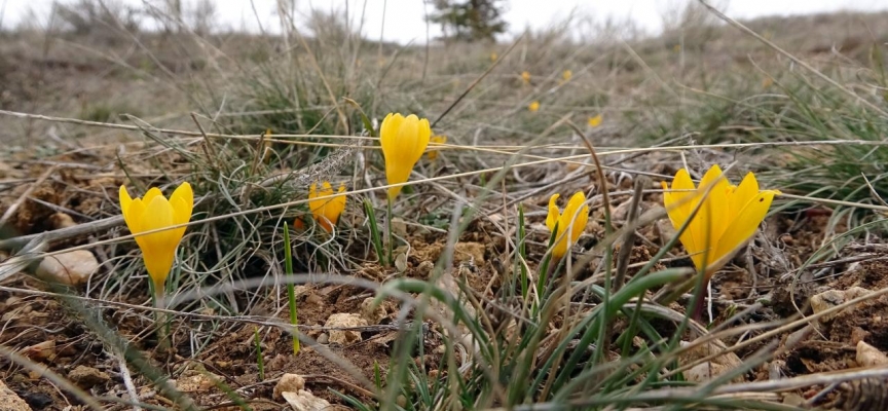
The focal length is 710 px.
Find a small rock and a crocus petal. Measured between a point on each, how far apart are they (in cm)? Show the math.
Small rock: pixel (710, 365), depth ~ 20.1 cm
Crocus petal: pixel (158, 240), depth ~ 22.9 cm
Offset across the image ~ 17.1 cm
Depth offset = 22.9 - 20.1 = 2.8 cm
Total distance = sqrt(offset across the image**2 + depth offset**2) = sqrt(17.1**2 + 2.8**2) = 17.3 cm
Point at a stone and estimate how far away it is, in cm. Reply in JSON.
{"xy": [68, 267], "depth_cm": 30.7}
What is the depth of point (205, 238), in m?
0.315
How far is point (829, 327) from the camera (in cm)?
22.1
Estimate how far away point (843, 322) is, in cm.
21.7
